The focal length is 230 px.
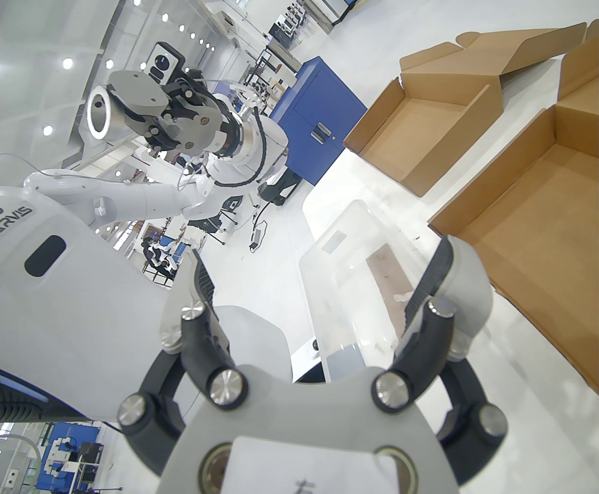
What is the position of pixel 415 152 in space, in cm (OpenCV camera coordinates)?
(24.2, -19.0, 50.9)

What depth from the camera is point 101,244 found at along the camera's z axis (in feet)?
1.101

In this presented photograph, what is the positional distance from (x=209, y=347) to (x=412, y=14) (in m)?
3.920

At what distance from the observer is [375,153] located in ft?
2.024

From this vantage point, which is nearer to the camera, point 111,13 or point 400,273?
point 400,273

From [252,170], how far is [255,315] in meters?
0.326

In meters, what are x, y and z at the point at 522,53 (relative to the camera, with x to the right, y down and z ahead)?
(0.336, -0.289, 0.326)

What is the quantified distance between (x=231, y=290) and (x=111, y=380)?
2.734 metres

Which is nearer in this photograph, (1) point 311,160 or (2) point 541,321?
(2) point 541,321

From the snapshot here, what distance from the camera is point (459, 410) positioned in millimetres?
67

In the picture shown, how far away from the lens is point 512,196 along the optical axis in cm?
31.9

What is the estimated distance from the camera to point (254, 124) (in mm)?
352

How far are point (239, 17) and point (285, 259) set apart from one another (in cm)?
600.3

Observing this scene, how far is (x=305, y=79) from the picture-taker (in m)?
1.263

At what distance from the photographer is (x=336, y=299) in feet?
1.613

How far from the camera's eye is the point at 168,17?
4.641 metres

